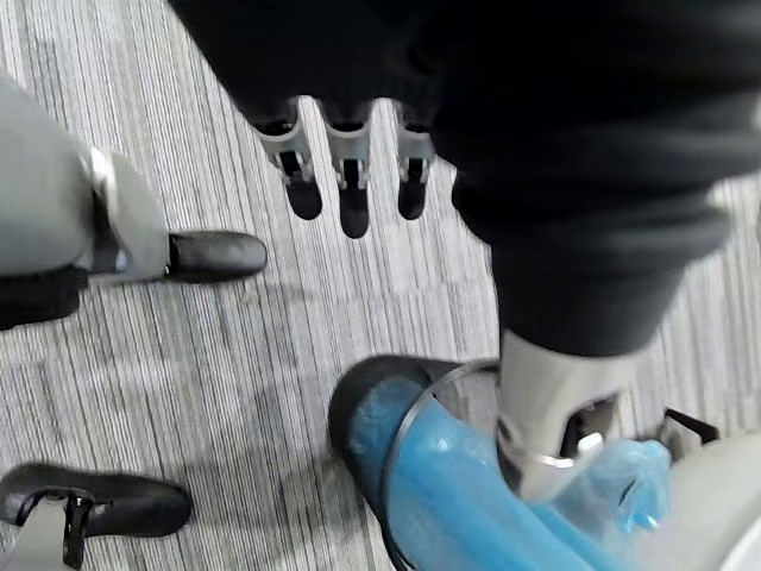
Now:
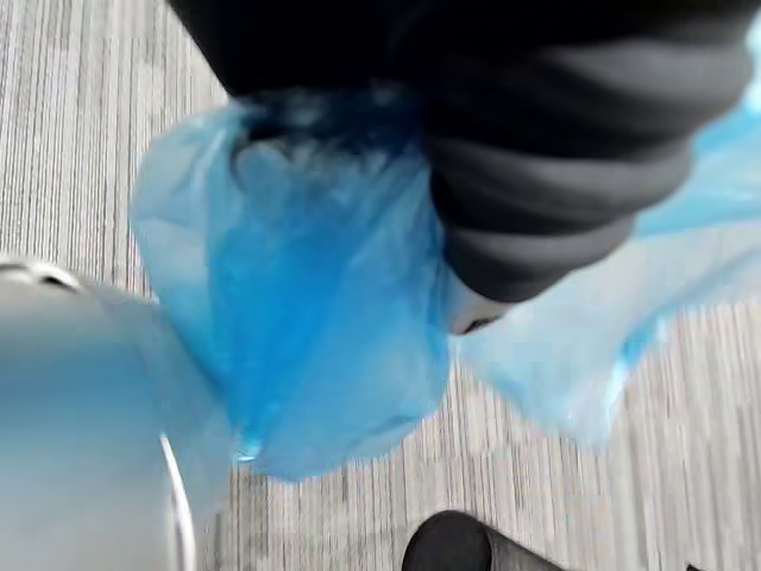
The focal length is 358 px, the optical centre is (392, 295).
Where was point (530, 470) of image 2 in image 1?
[471, 310]
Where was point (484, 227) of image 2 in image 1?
on the gripper
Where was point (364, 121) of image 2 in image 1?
moved
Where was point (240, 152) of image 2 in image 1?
moved
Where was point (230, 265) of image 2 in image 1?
out of view
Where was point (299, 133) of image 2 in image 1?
moved
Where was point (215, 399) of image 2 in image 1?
out of view
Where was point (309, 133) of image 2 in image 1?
moved
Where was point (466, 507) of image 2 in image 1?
[393, 349]
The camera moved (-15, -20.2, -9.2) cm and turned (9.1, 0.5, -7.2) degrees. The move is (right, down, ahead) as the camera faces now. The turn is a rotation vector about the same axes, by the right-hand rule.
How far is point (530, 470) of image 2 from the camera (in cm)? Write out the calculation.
In image 1: (471, 310)
Lens distortion: small
Without the rotation = (471, 310) rotated by (-9.1, -0.5, 7.2) degrees = (463, 377)
Disparity in y = 377 − 470 = -93 px
Pixels from centre = 377 − 295 = 82 px
Depth = (focal length × move down − pixels from centre × move ahead) ÷ disparity = (358 × (-20.2) − 82 × (-9.2)) ÷ (-93) = (-7231.6 − (-754.4)) ÷ (-93) = -6477.2 ÷ (-93) = 69.6 cm
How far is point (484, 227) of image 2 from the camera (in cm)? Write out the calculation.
In image 1: it moves with the camera, so can't triangulate
Depth by eye ≈ 6.2 cm
